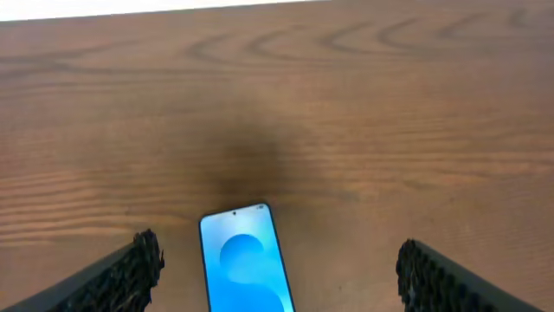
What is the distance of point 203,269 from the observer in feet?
0.883

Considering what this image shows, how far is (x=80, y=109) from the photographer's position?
0.351 meters

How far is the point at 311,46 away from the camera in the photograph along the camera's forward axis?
419 mm

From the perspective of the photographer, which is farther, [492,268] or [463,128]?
[463,128]

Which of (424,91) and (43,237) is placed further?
(424,91)

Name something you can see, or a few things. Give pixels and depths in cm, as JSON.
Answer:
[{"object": "phone", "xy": [245, 259], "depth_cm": 26.8}]

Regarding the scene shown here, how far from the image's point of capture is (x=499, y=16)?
474 millimetres

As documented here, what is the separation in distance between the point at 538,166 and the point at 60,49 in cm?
65.3

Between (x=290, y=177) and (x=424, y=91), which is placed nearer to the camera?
(x=290, y=177)

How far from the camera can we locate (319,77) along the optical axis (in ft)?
1.283

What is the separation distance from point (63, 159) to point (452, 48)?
55.4 cm

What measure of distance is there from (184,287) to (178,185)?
0.341ft

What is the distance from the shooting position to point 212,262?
10.47 inches

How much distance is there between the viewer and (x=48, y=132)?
334 millimetres

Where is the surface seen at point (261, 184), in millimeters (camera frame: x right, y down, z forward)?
(-19, 31, 314)

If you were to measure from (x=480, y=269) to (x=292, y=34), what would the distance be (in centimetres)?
38.2

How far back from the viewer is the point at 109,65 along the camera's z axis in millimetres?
388

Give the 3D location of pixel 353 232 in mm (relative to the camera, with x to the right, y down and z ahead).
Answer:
(77, 80, 292)
